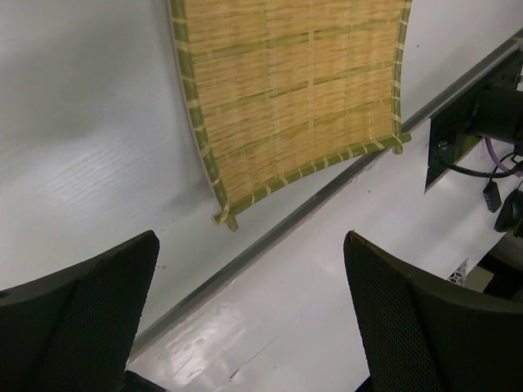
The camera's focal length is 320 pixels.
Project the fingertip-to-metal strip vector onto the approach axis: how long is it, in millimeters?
69
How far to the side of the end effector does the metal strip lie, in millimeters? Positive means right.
-7
